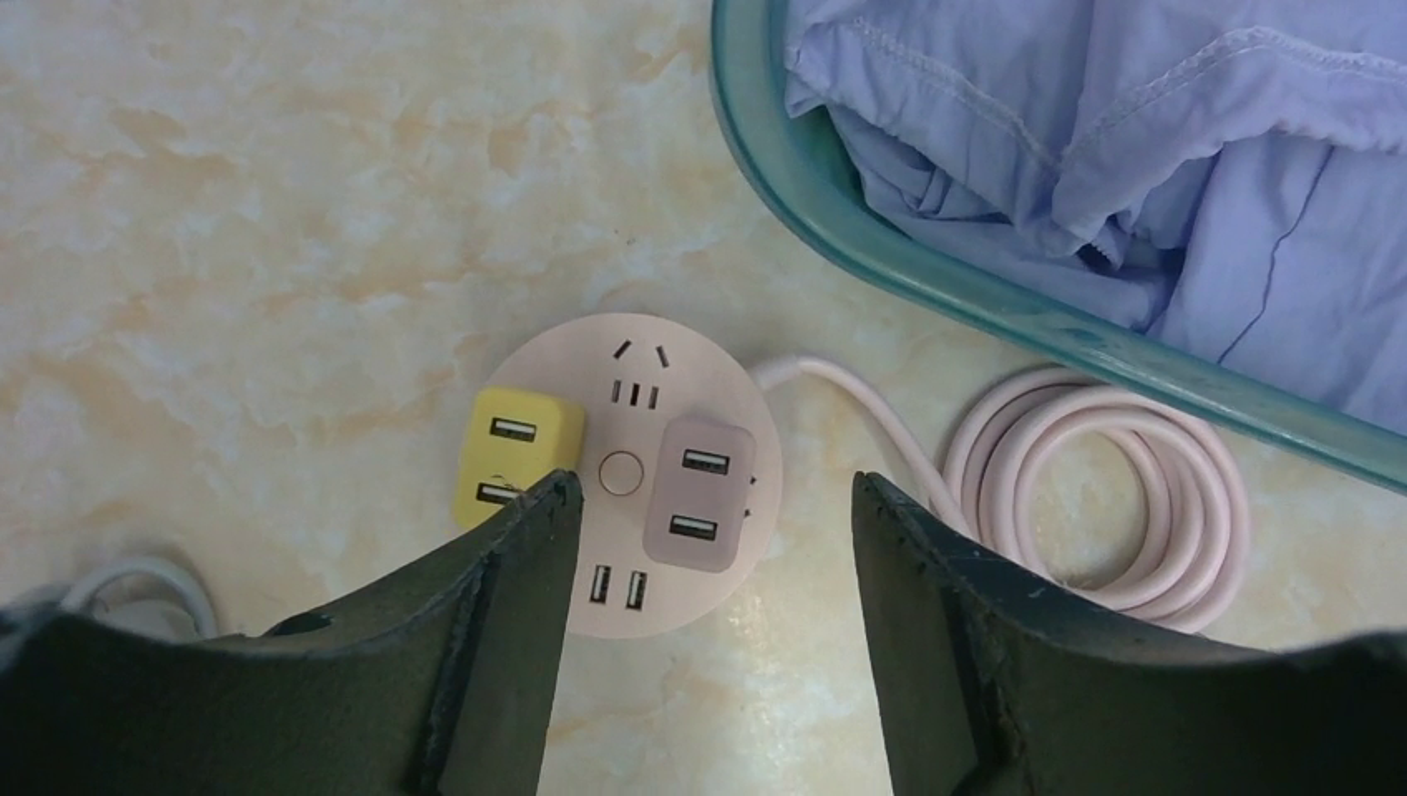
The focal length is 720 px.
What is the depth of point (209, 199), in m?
0.270
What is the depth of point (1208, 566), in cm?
24.6
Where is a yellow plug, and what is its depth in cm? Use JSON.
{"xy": [525, 430], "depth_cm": 19.5}
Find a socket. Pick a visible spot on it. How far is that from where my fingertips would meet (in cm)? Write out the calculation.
Where the fingertips would meet: at (715, 491), depth ≈ 14.9 cm
Socket: at (652, 380), depth ≈ 23.9 cm
Ahead = object depth − fingertip depth = 23.9 − 14.9 = 9.0 cm
Right of the fingertips ≈ -2.1 cm
Down from the fingertips ≈ -2.5 cm
Straight-line distance = √(ahead² + right² + down²) = √(9.0² + (-2.1)² + (-2.5)²) = 9.6 cm
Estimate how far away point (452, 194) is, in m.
0.272
